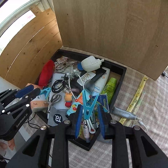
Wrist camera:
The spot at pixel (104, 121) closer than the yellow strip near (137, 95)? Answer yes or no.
yes
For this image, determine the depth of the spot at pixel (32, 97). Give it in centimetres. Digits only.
13.9
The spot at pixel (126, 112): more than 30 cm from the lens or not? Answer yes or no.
no
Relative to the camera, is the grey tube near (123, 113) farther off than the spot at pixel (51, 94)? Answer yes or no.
no
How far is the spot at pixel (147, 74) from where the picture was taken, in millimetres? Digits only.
267
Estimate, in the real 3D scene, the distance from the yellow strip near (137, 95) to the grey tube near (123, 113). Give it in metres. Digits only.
0.093
